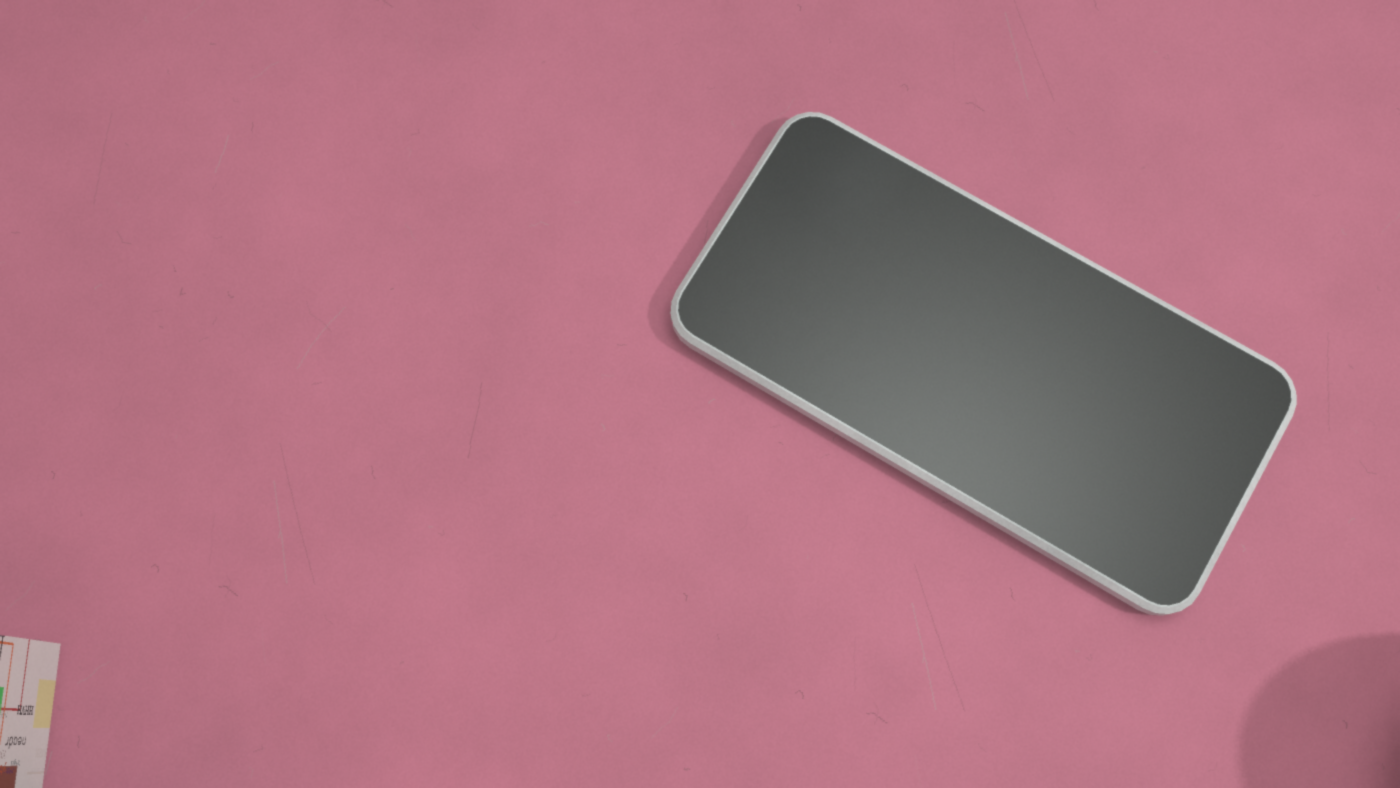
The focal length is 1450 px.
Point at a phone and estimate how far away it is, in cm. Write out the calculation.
Pixel: (986, 362)
Edge pixels: (726, 212), (1243, 507)
Apparent size = sqrt((1243 - 726)^2 + (507 - 212)^2) = 595 px
True size ≈ 15.3 cm
Distance from the camera = focal length * true size / apparent size = 1450 * 15.3 / 595 = 37.3 cm
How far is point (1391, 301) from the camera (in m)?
0.39
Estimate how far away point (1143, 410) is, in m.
0.37
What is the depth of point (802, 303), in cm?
38.1
